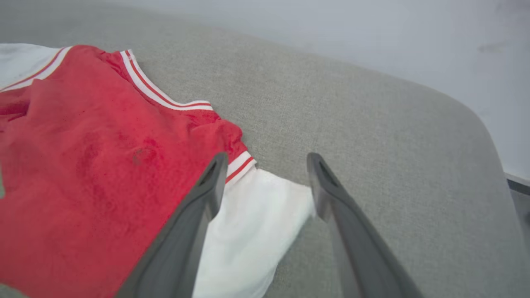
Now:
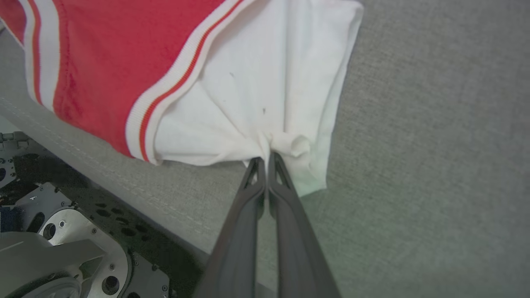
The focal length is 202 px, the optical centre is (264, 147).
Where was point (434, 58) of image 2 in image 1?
out of view
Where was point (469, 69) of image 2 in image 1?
out of view
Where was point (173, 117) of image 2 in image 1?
out of view
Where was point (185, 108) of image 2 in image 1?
out of view
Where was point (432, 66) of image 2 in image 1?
out of view
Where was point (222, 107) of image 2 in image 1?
out of view
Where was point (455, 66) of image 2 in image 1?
out of view
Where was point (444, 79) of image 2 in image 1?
out of view
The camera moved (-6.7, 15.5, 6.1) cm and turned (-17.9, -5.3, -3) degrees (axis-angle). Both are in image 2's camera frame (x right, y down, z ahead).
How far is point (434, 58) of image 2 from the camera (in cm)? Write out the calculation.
Match in image 1: out of view, so can't triangulate
Depth by eye: about 11.6 cm
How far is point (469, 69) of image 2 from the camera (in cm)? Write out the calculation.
Match in image 1: out of view, so can't triangulate
Depth by eye: about 11.3 cm
